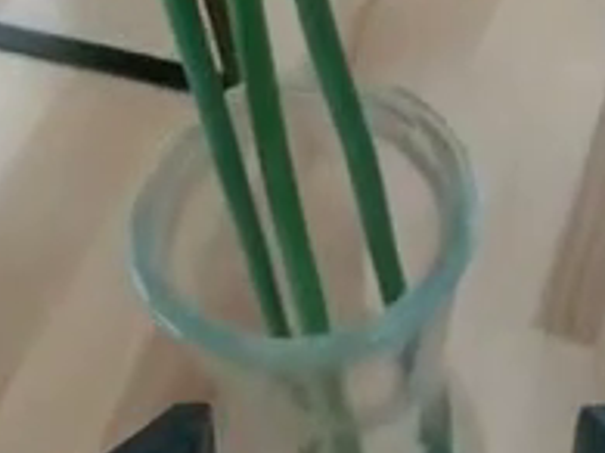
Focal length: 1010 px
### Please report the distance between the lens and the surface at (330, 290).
28.7cm

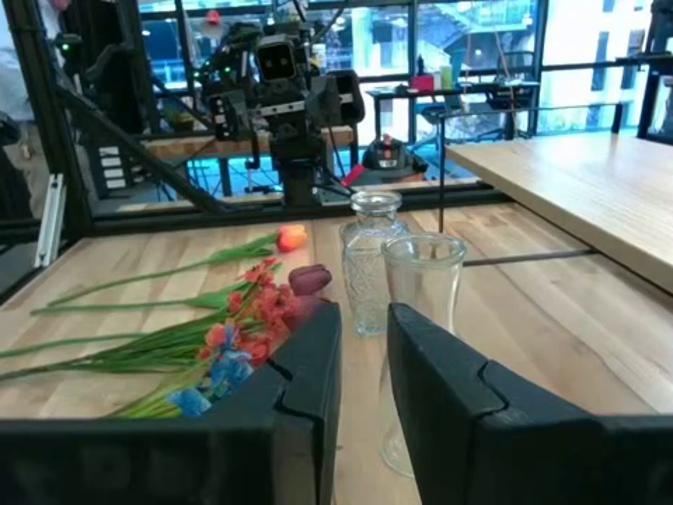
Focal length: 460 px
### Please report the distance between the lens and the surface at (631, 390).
33.8cm

